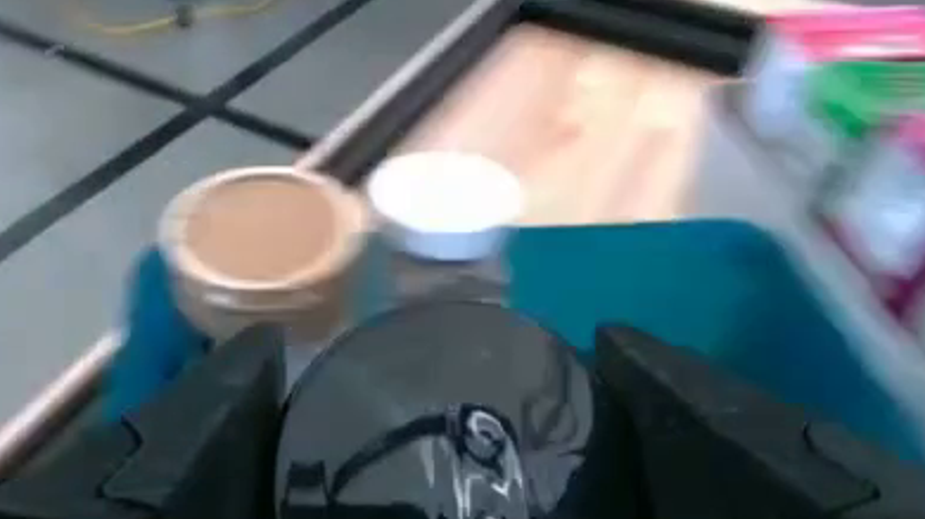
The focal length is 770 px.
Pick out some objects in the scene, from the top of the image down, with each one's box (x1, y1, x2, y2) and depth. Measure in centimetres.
jar with white lid: [368, 152, 524, 303]; 24.7 cm
jar with tan lid: [159, 166, 365, 360]; 22.8 cm

